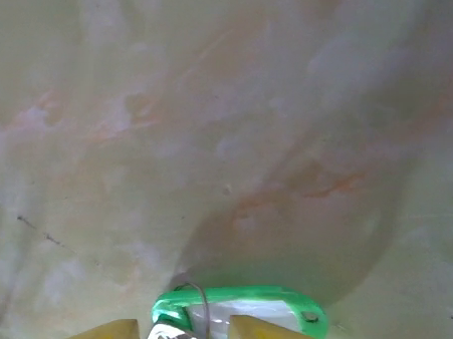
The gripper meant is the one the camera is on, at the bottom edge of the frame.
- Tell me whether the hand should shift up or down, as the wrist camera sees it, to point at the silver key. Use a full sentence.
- To line up on the silver key, the camera view shows the gripper should go down.
